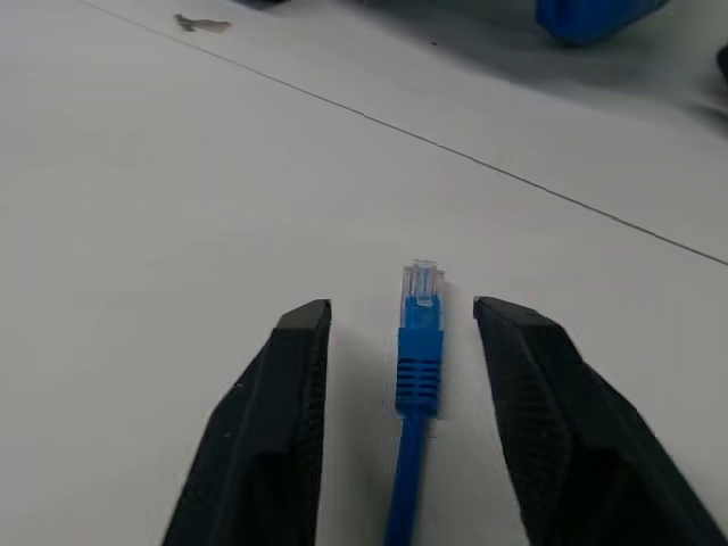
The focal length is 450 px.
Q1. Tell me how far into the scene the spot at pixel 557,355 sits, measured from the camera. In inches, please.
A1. approximately 3 in

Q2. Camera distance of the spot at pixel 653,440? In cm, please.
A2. approximately 7 cm

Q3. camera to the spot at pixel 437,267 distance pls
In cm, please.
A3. approximately 13 cm

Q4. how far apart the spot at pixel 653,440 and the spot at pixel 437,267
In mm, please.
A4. approximately 74 mm

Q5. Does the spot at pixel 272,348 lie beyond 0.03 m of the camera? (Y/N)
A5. Y

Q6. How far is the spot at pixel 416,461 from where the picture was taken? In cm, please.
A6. approximately 10 cm

